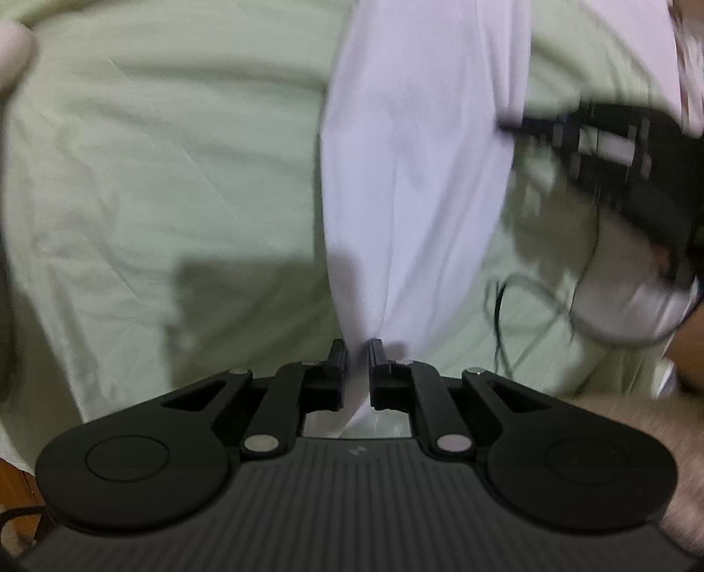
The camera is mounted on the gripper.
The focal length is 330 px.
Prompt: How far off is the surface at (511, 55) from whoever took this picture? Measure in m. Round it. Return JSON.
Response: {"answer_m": 0.19}

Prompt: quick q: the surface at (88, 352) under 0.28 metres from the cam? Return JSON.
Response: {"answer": true}

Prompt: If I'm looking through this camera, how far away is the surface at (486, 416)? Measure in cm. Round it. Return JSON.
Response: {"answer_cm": 7}

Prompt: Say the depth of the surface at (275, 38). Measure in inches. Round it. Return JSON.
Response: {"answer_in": 6}

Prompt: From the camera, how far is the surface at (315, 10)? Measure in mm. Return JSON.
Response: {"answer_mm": 148}

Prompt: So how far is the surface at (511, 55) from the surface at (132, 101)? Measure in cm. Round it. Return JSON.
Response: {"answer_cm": 26}

